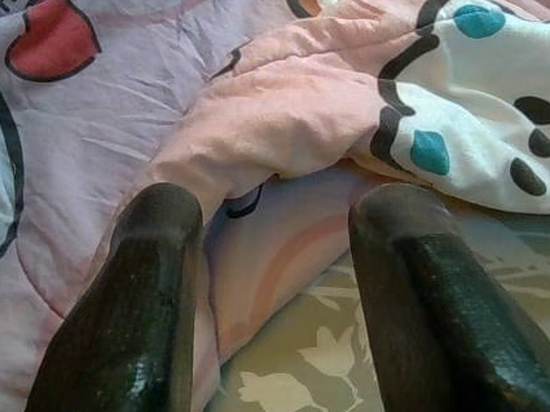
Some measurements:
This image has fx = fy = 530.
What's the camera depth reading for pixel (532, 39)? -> 29.9 centimeters
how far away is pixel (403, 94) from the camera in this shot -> 29.6 centimeters
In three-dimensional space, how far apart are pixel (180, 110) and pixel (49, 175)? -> 9.8 centimeters
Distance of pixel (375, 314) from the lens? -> 8.9 centimeters
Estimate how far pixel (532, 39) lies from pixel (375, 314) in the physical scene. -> 27.0 centimeters
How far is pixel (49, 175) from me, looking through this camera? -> 33.5 centimeters
